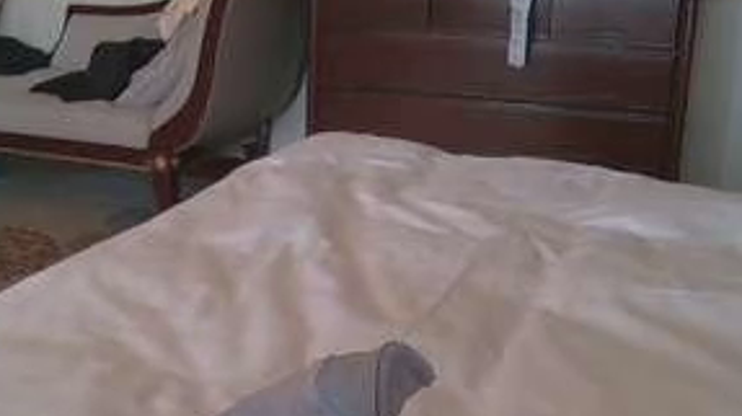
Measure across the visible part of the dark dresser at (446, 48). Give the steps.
Actual size ≈ 113.7 cm
Opposite edges: (313, 32), (688, 77)
Size in the image = sqrt((688 - 313)^2 + (77 - 32)^2) = 378 px
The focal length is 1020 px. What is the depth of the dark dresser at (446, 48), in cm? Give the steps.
Distance = focal length * actual size / size in the image = 1020 * 113.7 / 378 = 306.8 cm
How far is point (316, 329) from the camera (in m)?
0.92
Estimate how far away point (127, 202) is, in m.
3.63
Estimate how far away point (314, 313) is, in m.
0.96
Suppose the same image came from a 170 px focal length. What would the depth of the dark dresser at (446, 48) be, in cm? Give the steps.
Distance = focal length * actual size / size in the image = 170 * 113.7 / 378 = 51.1 cm
